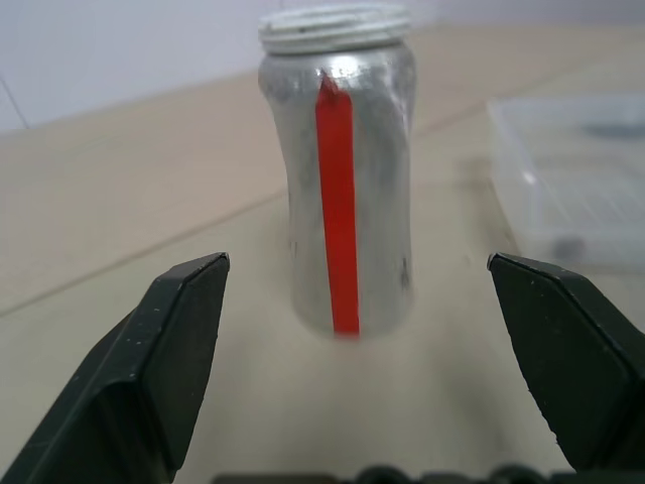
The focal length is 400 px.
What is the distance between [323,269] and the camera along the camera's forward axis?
0.148m

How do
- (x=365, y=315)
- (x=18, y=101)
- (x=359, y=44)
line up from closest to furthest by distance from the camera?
(x=359, y=44)
(x=365, y=315)
(x=18, y=101)

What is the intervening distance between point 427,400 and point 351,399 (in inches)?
0.99

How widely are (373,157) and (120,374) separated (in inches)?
3.63

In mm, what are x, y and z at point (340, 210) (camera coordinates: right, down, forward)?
(6, -11, 133)

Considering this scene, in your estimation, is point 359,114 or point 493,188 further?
point 493,188

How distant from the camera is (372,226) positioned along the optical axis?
0.449 ft

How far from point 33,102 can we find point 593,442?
0.609 metres

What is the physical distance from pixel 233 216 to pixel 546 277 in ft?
0.642

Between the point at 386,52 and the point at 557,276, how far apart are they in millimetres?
76

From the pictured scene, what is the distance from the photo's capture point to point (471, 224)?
0.204 metres

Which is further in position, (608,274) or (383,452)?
(608,274)

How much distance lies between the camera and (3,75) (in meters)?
0.452

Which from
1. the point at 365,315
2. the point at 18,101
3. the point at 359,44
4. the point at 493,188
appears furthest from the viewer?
the point at 18,101

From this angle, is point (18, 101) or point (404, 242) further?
point (18, 101)

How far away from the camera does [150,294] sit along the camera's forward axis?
72mm

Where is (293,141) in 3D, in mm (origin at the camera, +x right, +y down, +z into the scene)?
(-9, -32, 125)

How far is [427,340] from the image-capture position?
0.147m

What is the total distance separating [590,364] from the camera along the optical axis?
0.217 ft

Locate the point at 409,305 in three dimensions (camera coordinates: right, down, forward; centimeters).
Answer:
(3.5, 2.5, 16.2)

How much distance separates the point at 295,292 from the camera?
168mm

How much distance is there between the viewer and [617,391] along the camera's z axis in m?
0.061

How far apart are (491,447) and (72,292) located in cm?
20.2
